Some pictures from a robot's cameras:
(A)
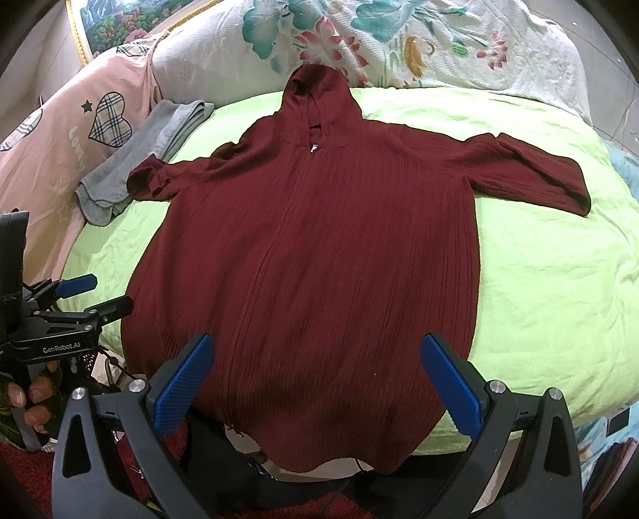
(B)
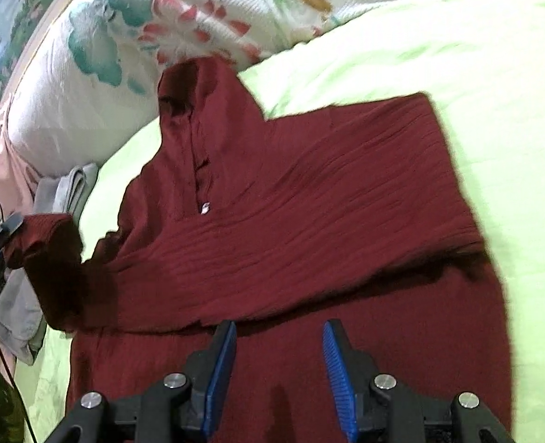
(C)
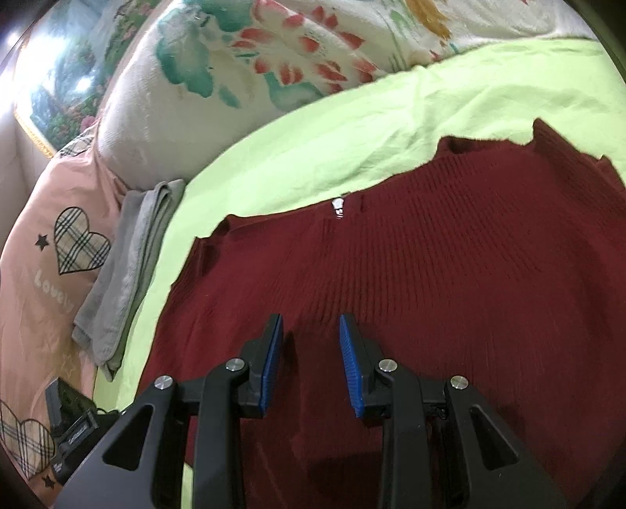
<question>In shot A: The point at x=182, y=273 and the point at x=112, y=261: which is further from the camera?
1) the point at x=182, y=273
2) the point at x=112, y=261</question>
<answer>2</answer>
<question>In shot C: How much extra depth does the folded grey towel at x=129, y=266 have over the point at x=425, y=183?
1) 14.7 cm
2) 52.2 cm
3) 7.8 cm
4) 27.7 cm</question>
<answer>4</answer>
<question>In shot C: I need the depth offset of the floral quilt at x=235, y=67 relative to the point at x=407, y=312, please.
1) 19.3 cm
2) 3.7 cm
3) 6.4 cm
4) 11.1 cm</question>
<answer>1</answer>
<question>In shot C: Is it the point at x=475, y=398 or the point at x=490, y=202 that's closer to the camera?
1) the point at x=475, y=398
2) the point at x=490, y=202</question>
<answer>1</answer>
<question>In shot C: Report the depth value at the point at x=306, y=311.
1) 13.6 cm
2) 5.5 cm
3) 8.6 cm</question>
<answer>1</answer>
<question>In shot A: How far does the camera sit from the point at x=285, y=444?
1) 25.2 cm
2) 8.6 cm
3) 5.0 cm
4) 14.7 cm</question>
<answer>4</answer>
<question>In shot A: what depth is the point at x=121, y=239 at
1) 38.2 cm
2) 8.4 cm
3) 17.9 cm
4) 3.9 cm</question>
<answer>1</answer>
